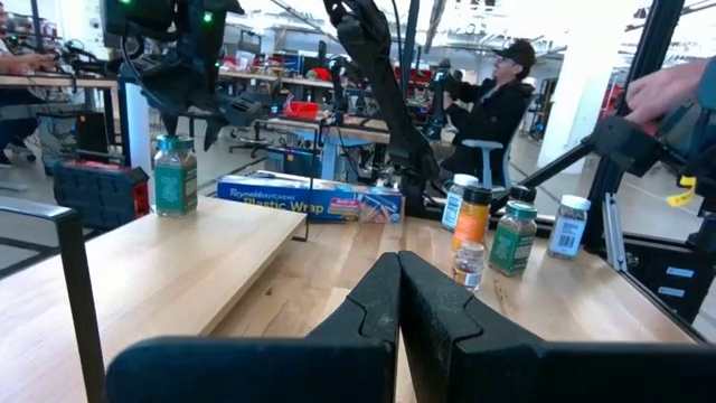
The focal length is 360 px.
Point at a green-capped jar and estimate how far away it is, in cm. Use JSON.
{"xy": [175, 158], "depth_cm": 46.4}
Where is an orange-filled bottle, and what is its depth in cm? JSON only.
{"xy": [473, 217], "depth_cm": 58.9}
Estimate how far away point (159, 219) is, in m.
0.480
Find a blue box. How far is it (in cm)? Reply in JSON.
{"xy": [344, 202], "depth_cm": 68.1}
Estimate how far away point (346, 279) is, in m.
0.487
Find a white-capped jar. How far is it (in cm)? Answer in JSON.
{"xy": [571, 219], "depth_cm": 61.8}
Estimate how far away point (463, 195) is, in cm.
60.2
